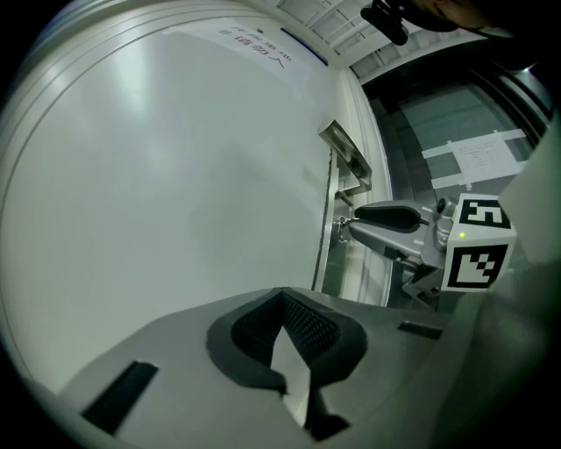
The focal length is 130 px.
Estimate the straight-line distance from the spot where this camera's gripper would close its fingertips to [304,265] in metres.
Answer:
0.064

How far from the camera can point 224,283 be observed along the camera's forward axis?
0.363 feet

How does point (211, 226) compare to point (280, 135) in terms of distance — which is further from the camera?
point (280, 135)

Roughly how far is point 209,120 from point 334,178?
201 millimetres

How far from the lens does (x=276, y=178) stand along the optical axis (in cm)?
15.3

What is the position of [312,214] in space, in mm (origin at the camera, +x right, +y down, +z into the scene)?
(46, -14, 185)

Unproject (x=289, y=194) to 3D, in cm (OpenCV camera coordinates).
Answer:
(1.2, -3.8, 16.3)

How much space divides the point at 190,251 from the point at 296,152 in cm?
18.0

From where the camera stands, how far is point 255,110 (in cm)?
14.2

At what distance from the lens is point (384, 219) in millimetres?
158

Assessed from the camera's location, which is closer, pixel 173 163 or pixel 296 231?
pixel 173 163

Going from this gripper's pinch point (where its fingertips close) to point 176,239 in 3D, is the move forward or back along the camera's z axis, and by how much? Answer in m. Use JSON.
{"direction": "back", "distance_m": 0.018}

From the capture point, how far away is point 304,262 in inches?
6.65

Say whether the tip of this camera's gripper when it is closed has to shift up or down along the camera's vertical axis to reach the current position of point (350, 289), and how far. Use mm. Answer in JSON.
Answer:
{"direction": "down", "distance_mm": 63}

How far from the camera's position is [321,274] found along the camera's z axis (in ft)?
0.582

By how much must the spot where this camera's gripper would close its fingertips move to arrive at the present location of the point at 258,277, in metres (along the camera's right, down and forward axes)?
(-0.031, 0.002, 0.020)

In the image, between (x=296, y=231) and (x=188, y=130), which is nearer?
(x=188, y=130)

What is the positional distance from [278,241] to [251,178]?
7.6 cm

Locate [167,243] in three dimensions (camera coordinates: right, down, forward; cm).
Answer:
(-9.1, 1.6, 8.7)

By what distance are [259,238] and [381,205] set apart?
0.170 meters

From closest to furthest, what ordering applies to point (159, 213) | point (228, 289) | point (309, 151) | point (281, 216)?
point (159, 213) → point (228, 289) → point (281, 216) → point (309, 151)

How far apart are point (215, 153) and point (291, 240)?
12.8 centimetres

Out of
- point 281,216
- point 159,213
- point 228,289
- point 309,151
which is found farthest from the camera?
point 309,151

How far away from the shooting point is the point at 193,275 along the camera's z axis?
9.6cm

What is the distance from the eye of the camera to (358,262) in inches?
8.33

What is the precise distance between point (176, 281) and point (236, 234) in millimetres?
67

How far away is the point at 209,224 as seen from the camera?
108mm
